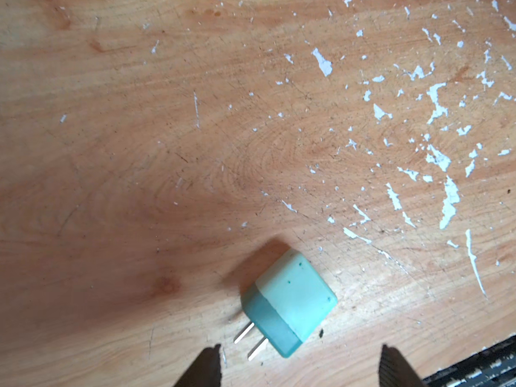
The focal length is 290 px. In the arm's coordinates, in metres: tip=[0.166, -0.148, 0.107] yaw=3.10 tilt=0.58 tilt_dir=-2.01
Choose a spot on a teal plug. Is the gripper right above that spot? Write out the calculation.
Teal plug: pixel (290, 299)
Spot straight below the gripper: (267, 301)
Gap right in the picture ≈ 0.014 m
Gap up in the picture ≈ 0.000 m
Picture right, in the arm's axes = (cos(yaw), sin(yaw)) = (cos(3.10), sin(3.10)) = (-0.999, 0.042)
Picture up, in the arm's axes = (-sin(yaw), cos(yaw)) = (-0.042, -0.999)
Move = gap right × picture right + gap up × picture up = 0.014 × (-0.999, 0.042) + 0.000 × (-0.042, -0.999) = (-0.014, 0.001) m
Goal = tip + move = (0.166, -0.148) + (-0.014, 0.001) = (0.152, -0.147) m
Distance to move = √((-0.014)² + 0.001²) = 0.014 m
Lined up (within 0.02 m)? 0.014 < 0.02, so yes
